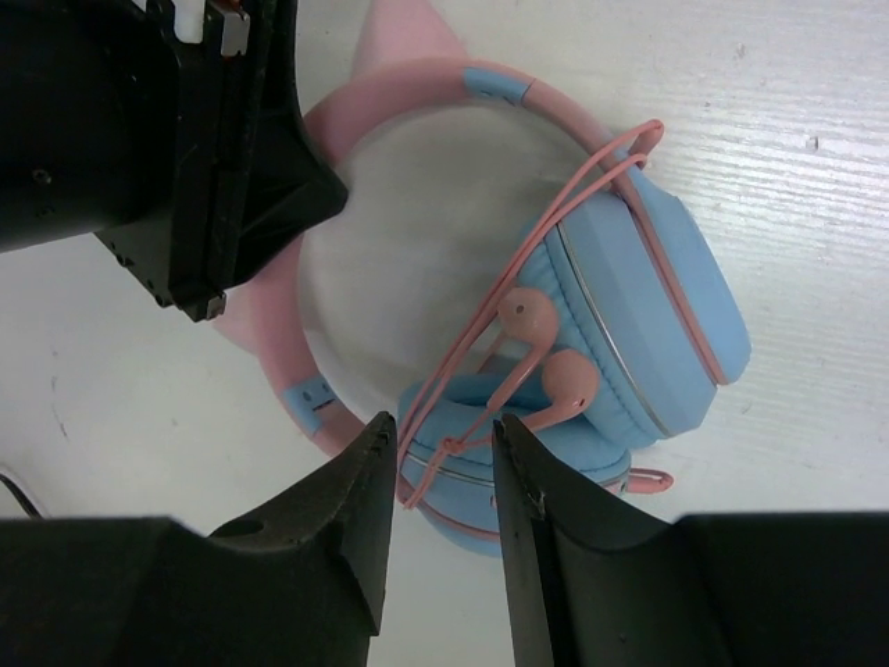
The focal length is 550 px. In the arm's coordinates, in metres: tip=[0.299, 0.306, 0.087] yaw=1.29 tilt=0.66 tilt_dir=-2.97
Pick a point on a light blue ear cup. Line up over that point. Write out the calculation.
Light blue ear cup: pixel (591, 263)
Where the gripper would land: (483, 377)
Offset right in the image ≈ 0.036 m
Offset up in the image ≈ 0.042 m
Image right, in the arm's axes = (cos(yaw), sin(yaw)) = (cos(1.29), sin(1.29)) = (0.277, 0.961)
Image up, in the arm's axes = (-sin(yaw), cos(yaw)) = (-0.961, 0.277)
Move = offset right * image right + offset up * image up = 0.036 * (0.277, 0.961) + 0.042 * (-0.961, 0.277) = (-0.030, 0.046) m
Target = tip + move = (0.299, 0.306) + (-0.030, 0.046) = (0.269, 0.352) m
Length of the move = sqrt((-0.030)^2 + 0.046^2) = 0.055 m
Lined up to begin with (within 0.02 m)? 0.055 >= 0.02, so no
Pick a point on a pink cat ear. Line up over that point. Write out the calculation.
Pink cat ear: pixel (403, 31)
Where the gripper would land: (483, 377)
Offset right in the image ≈ -0.044 m
Offset up in the image ≈ 0.125 m
Image right, in the arm's axes = (cos(yaw), sin(yaw)) = (cos(1.29), sin(1.29)) = (0.277, 0.961)
Image up, in the arm's axes = (-sin(yaw), cos(yaw)) = (-0.961, 0.277)
Move = offset right * image right + offset up * image up = -0.044 * (0.277, 0.961) + 0.125 * (-0.961, 0.277) = (-0.132, -0.008) m
Target = tip + move = (0.299, 0.306) + (-0.132, -0.008) = (0.167, 0.298) m
Length of the move = sqrt((-0.132)^2 + (-0.008)^2) = 0.132 m
Lined up to begin with (within 0.02 m)? 0.132 >= 0.02, so no
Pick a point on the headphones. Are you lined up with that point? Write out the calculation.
Headphones: pixel (613, 291)
Where the gripper would land: (483, 377)
Offset right in the image ≈ 0.042 m
Offset up in the image ≈ 0.034 m
Image right, in the arm's axes = (cos(yaw), sin(yaw)) = (cos(1.29), sin(1.29)) = (0.277, 0.961)
Image up, in the arm's axes = (-sin(yaw), cos(yaw)) = (-0.961, 0.277)
Move = offset right * image right + offset up * image up = 0.042 * (0.277, 0.961) + 0.034 * (-0.961, 0.277) = (-0.021, 0.050) m
Target = tip + move = (0.299, 0.306) + (-0.021, 0.050) = (0.278, 0.356) m
Length of the move = sqrt((-0.021)^2 + 0.050^2) = 0.054 m
Lined up (within 0.02 m)? 0.054 >= 0.02, so no
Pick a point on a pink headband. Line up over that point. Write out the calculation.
Pink headband: pixel (393, 91)
Where the gripper would land: (483, 377)
Offset right in the image ≈ -0.040 m
Offset up in the image ≈ 0.099 m
Image right, in the arm's axes = (cos(yaw), sin(yaw)) = (cos(1.29), sin(1.29)) = (0.277, 0.961)
Image up, in the arm's axes = (-sin(yaw), cos(yaw)) = (-0.961, 0.277)
Move = offset right * image right + offset up * image up = -0.040 * (0.277, 0.961) + 0.099 * (-0.961, 0.277) = (-0.106, -0.011) m
Target = tip + move = (0.299, 0.306) + (-0.106, -0.011) = (0.193, 0.295) m
Length of the move = sqrt((-0.106)^2 + (-0.011)^2) = 0.107 m
Lined up to begin with (within 0.02 m)? 0.107 >= 0.02, so no
